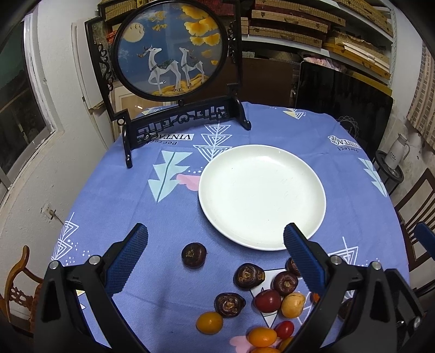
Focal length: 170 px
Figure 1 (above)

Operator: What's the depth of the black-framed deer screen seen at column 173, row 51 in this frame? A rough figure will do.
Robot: About 32cm.
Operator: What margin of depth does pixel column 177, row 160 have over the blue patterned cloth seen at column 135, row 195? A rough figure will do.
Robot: About 7cm.
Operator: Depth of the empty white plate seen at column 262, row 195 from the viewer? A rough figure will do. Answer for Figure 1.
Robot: About 33cm.
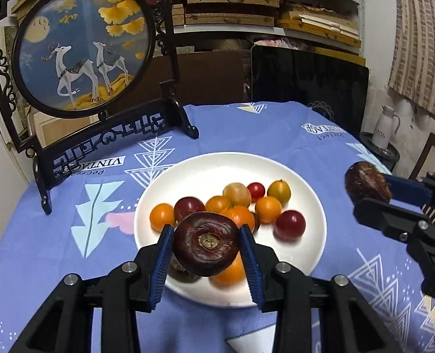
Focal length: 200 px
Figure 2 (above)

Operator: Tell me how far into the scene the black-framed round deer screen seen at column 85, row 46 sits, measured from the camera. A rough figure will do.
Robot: About 25cm.
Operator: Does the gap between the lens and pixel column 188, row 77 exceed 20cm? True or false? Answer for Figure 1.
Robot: True.
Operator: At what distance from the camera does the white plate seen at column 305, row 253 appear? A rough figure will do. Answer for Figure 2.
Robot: About 21cm.
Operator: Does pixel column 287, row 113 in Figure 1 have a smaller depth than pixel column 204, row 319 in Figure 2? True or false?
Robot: False.
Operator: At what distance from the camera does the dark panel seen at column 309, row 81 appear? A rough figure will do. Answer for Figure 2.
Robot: About 105cm.
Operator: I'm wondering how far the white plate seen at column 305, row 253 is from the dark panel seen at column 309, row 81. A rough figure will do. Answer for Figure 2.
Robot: About 117cm.
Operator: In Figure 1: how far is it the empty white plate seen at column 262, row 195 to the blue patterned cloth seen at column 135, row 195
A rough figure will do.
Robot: About 27cm.
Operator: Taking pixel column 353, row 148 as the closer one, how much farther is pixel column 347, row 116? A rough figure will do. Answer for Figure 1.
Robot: About 49cm.
